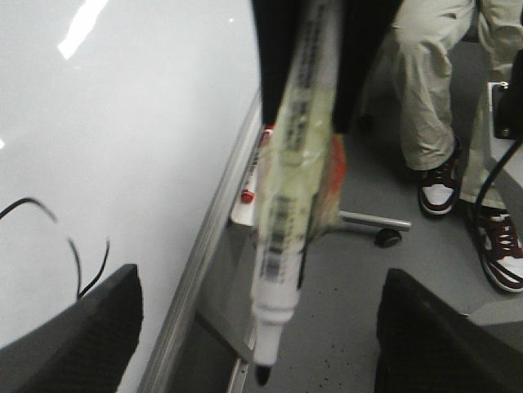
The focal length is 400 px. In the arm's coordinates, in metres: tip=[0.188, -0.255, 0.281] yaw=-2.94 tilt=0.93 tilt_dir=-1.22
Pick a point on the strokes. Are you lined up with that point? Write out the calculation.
Strokes: at (79, 265)
Where the gripper would land, going straight down: (260, 295)
Offset right in the image ≈ -0.130 m
Offset up in the image ≈ 0.052 m
Image right, in the arm's axes = (cos(yaw), sin(yaw)) = (cos(-2.94), sin(-2.94)) = (-0.980, -0.200)
Image up, in the arm's axes = (-sin(yaw), cos(yaw)) = (0.200, -0.980)
Move = offset right × image right + offset up × image up = -0.130 × (-0.980, -0.200) + 0.052 × (0.200, -0.980) = (0.138, -0.025) m
Target = tip + move = (0.188, -0.255) + (0.138, -0.025) = (0.326, -0.280) m
Length of the move = √(0.138² + (-0.025)²) = 0.140 m
Lined up (within 0.02 m)? 0.140 ≥ 0.02, so no
